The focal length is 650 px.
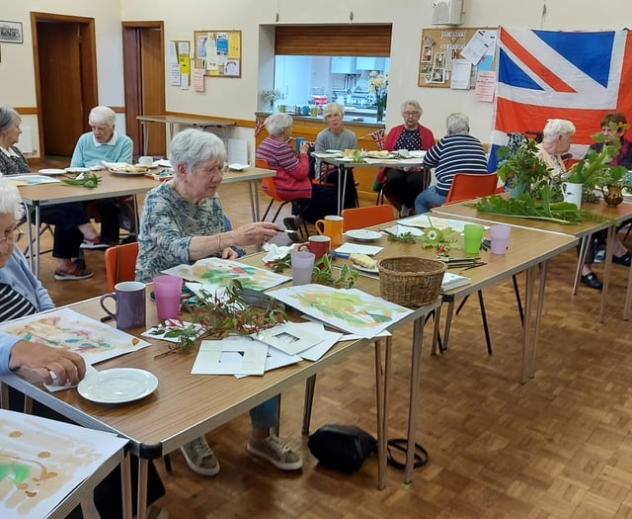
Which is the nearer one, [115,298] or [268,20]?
[115,298]

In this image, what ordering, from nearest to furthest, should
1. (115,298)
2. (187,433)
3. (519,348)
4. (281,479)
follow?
(187,433) < (115,298) < (281,479) < (519,348)

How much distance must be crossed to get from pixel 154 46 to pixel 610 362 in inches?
331

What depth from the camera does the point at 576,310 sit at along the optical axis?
13.6 ft

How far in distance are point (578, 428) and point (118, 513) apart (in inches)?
77.4

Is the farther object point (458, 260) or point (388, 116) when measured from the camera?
point (388, 116)

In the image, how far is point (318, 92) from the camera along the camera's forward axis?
8.53 m

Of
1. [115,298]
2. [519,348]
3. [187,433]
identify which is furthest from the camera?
[519,348]

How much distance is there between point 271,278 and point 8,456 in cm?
105

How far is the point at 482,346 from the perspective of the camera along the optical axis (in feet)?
11.5

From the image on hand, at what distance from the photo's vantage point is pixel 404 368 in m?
3.19

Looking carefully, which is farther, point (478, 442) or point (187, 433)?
point (478, 442)

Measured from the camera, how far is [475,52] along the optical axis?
6.59 m

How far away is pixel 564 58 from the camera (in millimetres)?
6035

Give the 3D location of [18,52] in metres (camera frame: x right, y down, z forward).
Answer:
(-4.03, -2.79, 8.79)

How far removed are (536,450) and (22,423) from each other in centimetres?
197

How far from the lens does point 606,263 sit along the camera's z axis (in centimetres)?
385

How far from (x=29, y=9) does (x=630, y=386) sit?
882cm

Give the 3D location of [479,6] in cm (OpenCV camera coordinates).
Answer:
(163, -252, 647)

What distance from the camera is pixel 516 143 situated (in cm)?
609

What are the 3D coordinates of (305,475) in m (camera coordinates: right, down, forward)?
(-0.04, 0.76, 2.28)

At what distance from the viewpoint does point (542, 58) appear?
243 inches

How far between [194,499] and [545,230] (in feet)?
6.34
